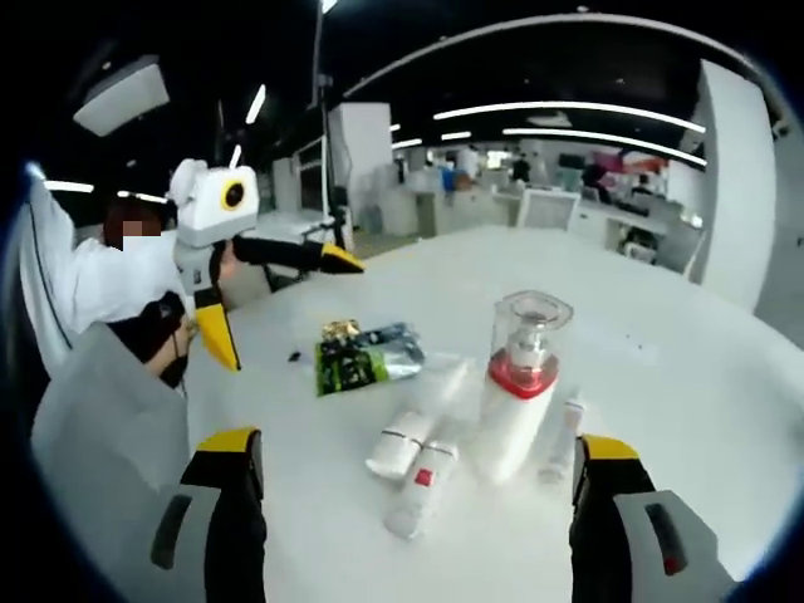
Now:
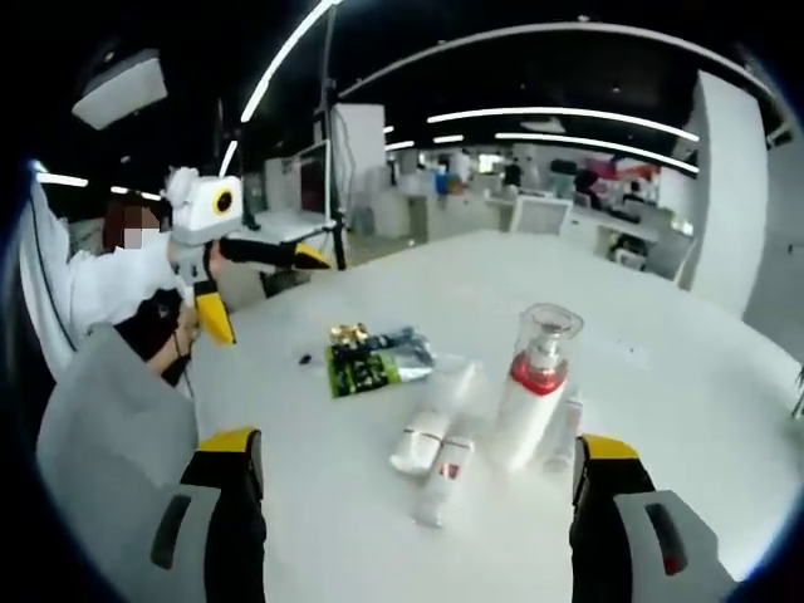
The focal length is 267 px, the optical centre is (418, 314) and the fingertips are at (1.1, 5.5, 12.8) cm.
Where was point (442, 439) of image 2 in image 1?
[422, 443]
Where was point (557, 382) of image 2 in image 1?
[545, 383]
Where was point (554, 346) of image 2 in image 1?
[538, 339]
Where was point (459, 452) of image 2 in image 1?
[438, 458]
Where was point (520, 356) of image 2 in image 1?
[499, 353]
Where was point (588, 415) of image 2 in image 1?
[589, 417]
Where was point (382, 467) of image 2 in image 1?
[361, 471]
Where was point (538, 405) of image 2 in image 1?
[524, 409]
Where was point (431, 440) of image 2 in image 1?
[410, 443]
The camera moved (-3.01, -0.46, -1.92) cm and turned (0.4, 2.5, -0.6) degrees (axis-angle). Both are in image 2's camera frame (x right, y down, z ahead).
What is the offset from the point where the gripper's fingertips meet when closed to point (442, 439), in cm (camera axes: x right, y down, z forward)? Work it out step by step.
Match in image 1: (422, 443)
Lens distortion: small
Corrected for the turn = (422, 443) rotated by (-0.4, -2.5, 0.6) degrees = (409, 445)
Shift in x = 409 - 442 = -33 px
Pixels from centre = 409 - 418 = -9 px
Depth = (focal length * move right - pixels from centre * move ahead) / shift = (267 * (-3.01) - (-9) * (-1.92)) / (-33) = (-803.67 - 17.28) / (-33) = -820.95 / (-33) = 24.9 cm
Right of the camera: about 2.4 cm
Down from the camera: about 12.7 cm
Offset = (right, down, depth) - fingertips = (2.4, 12.7, 24.9) - (1.1, 5.5, 12.8) = (1.3, 7.2, 12.1) cm
Between the fingers? no
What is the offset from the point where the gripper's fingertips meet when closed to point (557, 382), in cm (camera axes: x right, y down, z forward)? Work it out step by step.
Match in image 1: (545, 383)
Lens distortion: too large to triangulate
Depth: about 16.5 cm
Right of the camera: about 9.7 cm
Down from the camera: about 4.8 cm
Offset = (right, down, depth) - fingertips = (9.7, 4.8, 16.5) - (1.1, 5.5, 12.8) = (8.6, -0.7, 3.7) cm
Between the fingers? no
